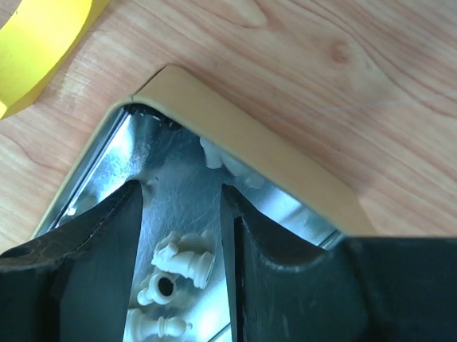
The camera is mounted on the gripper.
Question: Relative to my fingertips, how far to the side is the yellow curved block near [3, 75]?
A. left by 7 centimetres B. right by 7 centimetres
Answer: A

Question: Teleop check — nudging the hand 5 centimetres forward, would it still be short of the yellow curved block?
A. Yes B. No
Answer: B

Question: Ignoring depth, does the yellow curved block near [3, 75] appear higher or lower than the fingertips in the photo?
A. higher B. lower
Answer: A

